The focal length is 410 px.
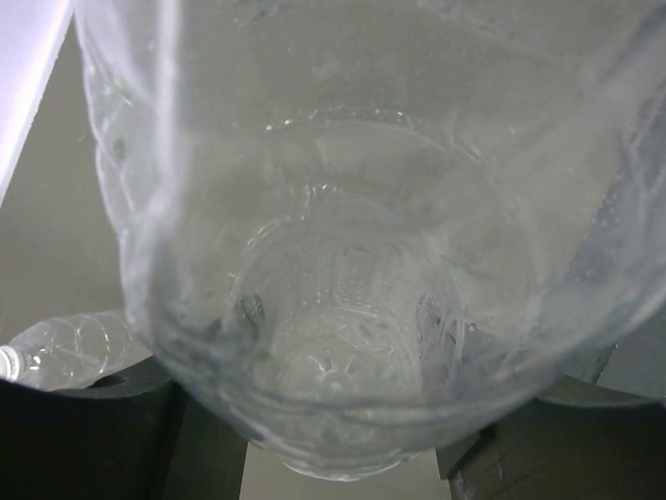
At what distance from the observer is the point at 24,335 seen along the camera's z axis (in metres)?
0.339

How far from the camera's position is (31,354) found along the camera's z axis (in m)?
0.329

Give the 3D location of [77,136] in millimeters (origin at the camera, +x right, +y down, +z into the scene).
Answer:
(-356, -155, 549)

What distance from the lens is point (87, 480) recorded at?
2.9 centimetres

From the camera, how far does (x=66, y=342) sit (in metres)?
0.352

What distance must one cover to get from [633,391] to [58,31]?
819 mm

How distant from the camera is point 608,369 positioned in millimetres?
375

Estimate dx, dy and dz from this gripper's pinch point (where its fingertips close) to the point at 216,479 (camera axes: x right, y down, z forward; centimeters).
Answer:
(-1.0, -0.3, -12.0)

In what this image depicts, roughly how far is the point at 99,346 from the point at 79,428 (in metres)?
0.411

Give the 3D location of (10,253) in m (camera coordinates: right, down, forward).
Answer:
(-0.468, 0.004, 0.575)

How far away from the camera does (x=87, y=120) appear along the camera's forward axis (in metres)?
0.545

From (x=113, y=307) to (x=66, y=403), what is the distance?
22.20 inches

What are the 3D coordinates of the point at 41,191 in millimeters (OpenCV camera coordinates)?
(-417, -83, 564)

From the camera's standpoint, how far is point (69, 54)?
1.829 ft

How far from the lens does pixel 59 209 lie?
553 millimetres

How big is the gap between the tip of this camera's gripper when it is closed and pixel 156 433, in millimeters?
119

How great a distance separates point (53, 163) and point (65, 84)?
10.9 centimetres

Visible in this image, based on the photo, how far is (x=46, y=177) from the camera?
0.562 meters

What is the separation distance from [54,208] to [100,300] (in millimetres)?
149

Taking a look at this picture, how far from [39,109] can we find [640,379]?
0.794 meters
